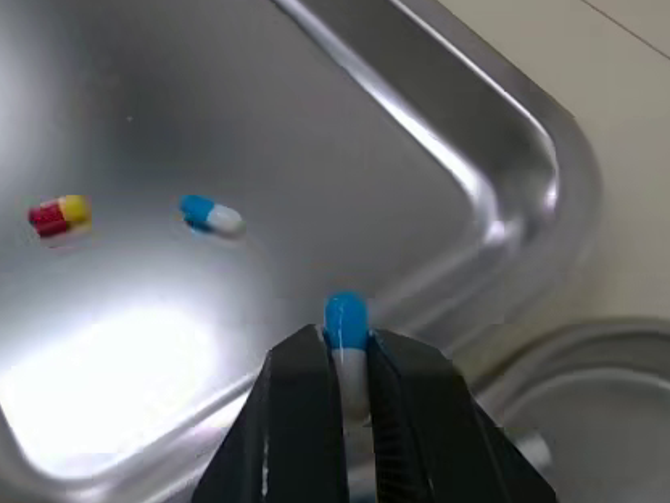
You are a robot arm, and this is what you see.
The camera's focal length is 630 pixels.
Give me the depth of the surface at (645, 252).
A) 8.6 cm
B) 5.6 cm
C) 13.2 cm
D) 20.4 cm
D
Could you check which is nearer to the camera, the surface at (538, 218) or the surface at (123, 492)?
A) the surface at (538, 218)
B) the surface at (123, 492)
B
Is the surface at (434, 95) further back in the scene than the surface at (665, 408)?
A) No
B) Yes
B
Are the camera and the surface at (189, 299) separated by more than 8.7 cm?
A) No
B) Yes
B
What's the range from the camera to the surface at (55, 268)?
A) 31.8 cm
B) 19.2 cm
B
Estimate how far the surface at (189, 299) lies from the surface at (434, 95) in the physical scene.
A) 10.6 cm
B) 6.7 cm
A
